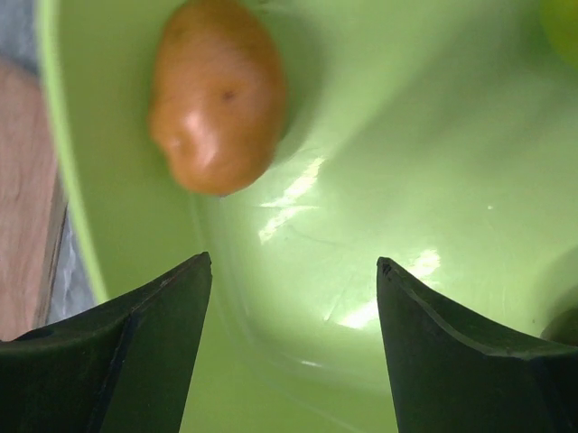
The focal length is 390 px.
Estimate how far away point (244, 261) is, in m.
0.24
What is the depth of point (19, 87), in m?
0.25
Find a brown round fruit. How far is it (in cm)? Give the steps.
Position in the image: (219, 90)
Opposite edges: (151, 90), (285, 103)
Size in pixels = sqrt((285 - 151)^2 + (103 - 90)^2) = 135 px
Physical size ≈ 6.1 cm
Depth = focal length * physical size / size in pixels = 390 * 6.1 / 135 = 17.6 cm
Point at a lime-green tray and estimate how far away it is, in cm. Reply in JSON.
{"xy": [473, 164], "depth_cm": 18.6}
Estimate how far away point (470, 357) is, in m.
0.06
